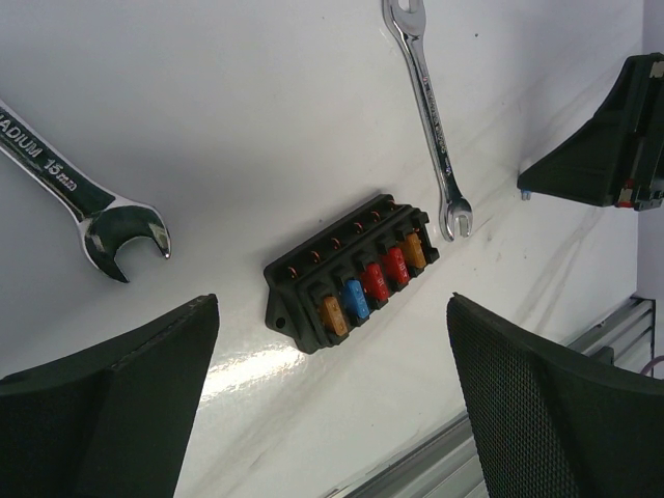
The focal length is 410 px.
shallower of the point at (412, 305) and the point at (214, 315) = The point at (214, 315).
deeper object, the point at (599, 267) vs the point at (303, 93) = The point at (599, 267).
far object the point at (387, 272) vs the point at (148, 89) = The point at (387, 272).
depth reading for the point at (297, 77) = 20.8 cm.
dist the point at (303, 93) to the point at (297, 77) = 0.9 cm.
